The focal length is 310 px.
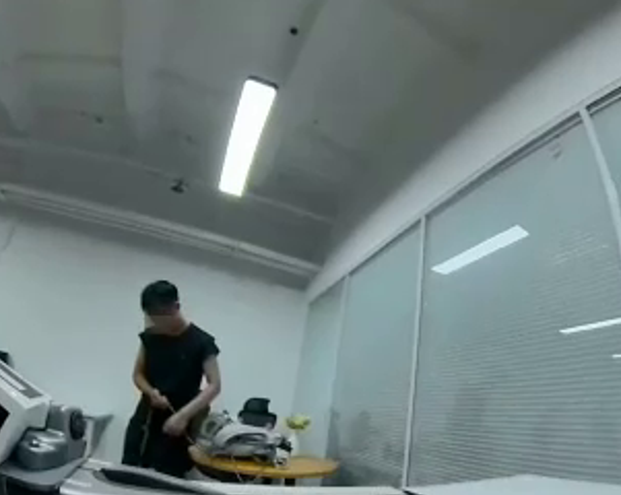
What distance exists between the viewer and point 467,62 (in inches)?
82.91

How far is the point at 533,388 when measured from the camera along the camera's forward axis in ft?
2.63

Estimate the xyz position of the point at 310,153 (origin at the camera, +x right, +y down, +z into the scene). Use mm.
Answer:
(-12, -951, 3305)

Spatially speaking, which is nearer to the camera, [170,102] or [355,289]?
[355,289]

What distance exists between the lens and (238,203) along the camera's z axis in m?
3.96

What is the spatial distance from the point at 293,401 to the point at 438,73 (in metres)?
3.29

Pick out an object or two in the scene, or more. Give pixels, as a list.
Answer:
- glass wall (535, 335)
- person (174, 380)

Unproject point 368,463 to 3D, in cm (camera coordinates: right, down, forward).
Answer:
(30.2, 122.7, 148.6)

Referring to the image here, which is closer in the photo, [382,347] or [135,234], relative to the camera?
[382,347]

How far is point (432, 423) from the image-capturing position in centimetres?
117.0

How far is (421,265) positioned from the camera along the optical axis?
1.74 metres

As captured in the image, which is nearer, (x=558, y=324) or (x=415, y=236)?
(x=558, y=324)

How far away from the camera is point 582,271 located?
2.676 ft

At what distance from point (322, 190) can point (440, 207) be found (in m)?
2.03

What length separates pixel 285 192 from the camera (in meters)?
3.83

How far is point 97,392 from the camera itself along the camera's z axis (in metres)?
2.66

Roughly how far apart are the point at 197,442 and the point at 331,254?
230.8cm

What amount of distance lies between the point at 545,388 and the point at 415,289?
0.99 metres
